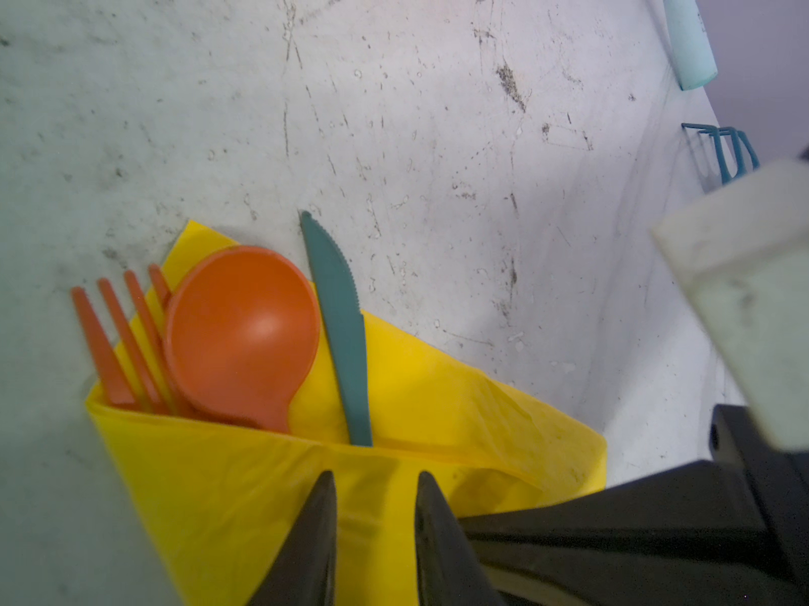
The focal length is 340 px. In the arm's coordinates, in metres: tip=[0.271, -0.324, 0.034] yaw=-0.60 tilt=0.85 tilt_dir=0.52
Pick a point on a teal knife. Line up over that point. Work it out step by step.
Teal knife: at (342, 314)
Spot straight below the gripper: (357, 486)
Error right in the picture ≈ -0.006 m
Error up in the picture ≈ 0.050 m
Picture right, in the arm's axes = (cos(yaw), sin(yaw)) = (cos(-0.60), sin(-0.60)) = (0.825, -0.565)
Picture up, in the arm's axes = (-sin(yaw), cos(yaw)) = (0.565, 0.825)
Move = error right × picture right + error up × picture up = -0.006 × (0.825, -0.565) + 0.050 × (0.565, 0.825) = (0.023, 0.045) m
Goal = tip + move = (0.271, -0.324) + (0.023, 0.045) = (0.294, -0.279) m
Distance to move = √(0.023² + 0.045²) = 0.051 m
Lined up to begin with (within 0.02 m)? 0.051 ≥ 0.02, so no
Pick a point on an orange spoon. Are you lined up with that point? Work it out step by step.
Orange spoon: at (243, 308)
Spot straight below the gripper: (357, 486)
Error right in the picture ≈ -0.039 m
Error up in the picture ≈ 0.048 m
Picture right, in the arm's axes = (cos(yaw), sin(yaw)) = (cos(-0.60), sin(-0.60)) = (0.825, -0.565)
Picture up, in the arm's axes = (-sin(yaw), cos(yaw)) = (0.565, 0.825)
Move = error right × picture right + error up × picture up = -0.039 × (0.825, -0.565) + 0.048 × (0.565, 0.825) = (-0.005, 0.062) m
Goal = tip + move = (0.271, -0.324) + (-0.005, 0.062) = (0.266, -0.262) m
Distance to move = √((-0.005)² + 0.062²) = 0.062 m
Lined up (within 0.02 m)? 0.062 ≥ 0.02, so no
